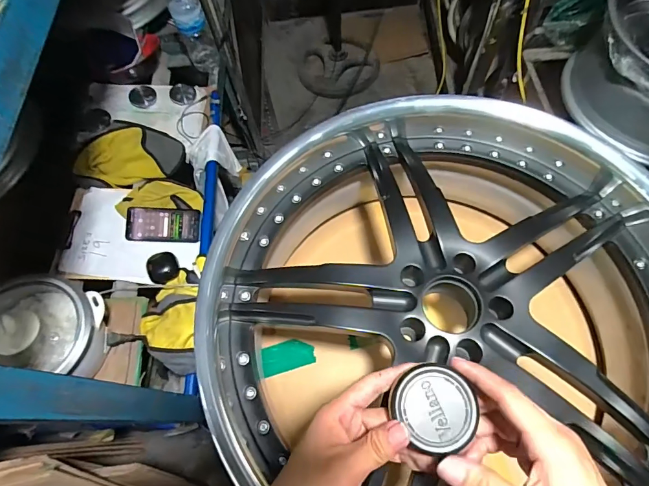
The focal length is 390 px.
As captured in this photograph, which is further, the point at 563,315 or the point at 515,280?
the point at 563,315

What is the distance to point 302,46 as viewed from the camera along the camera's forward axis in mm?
2386

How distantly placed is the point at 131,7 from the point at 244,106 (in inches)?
17.40

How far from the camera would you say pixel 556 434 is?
267 millimetres

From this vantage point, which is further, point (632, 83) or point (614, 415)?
point (632, 83)

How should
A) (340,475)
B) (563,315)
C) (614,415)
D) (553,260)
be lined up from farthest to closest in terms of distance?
(563,315) → (553,260) → (614,415) → (340,475)

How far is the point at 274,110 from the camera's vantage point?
205.6 cm

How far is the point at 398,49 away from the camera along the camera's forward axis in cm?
218.6

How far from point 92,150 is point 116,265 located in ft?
0.98

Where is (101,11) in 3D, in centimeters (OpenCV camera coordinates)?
(-65.4, -67.7, 114.9)

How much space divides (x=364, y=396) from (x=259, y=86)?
6.150 feet

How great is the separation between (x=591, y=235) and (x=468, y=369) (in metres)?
0.33

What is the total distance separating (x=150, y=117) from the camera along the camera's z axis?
1.06 meters

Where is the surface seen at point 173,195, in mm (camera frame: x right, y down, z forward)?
(-356, -112, 923)

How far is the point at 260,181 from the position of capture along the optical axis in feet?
1.72

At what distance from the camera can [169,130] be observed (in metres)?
1.04

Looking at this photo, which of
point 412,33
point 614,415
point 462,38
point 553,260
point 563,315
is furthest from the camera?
point 412,33

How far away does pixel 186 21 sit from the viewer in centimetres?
103.7

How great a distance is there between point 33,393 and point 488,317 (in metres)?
0.48

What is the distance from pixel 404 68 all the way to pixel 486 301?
2006 mm

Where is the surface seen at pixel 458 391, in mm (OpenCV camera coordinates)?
(105, 116, 307)

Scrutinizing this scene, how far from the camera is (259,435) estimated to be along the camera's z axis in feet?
1.47

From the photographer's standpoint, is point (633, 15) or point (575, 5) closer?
point (633, 15)
